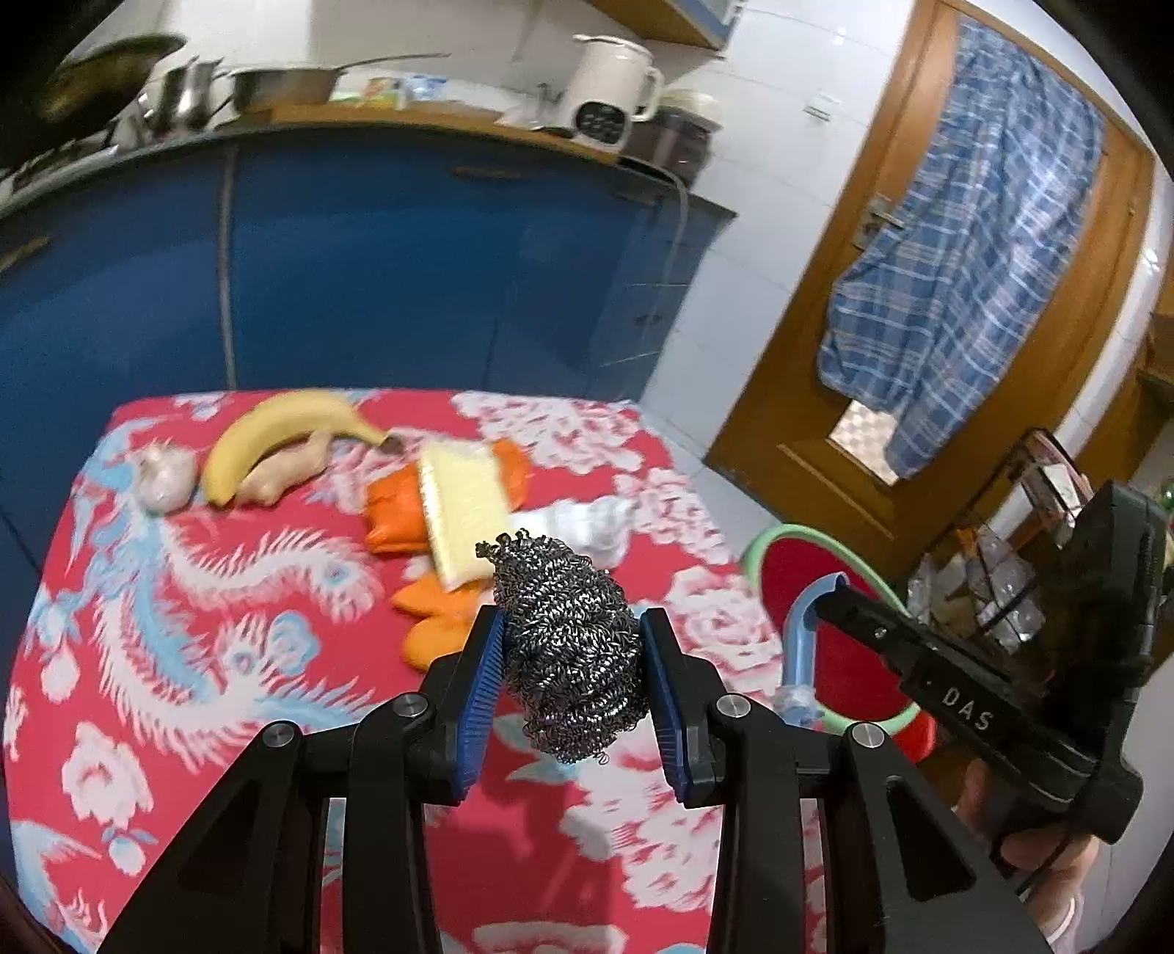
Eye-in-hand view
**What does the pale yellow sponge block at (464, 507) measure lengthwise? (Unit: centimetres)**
Approx. 8.6 cm

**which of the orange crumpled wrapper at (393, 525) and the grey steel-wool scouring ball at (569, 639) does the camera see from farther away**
The orange crumpled wrapper

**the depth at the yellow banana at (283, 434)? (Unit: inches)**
Approx. 11.4 in

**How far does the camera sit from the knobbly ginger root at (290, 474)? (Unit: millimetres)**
Approx. 272 mm

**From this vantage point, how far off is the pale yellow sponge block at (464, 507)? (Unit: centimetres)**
Approx. 25.9 cm

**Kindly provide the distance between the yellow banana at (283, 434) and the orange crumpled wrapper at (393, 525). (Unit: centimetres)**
Approx. 13.5 cm

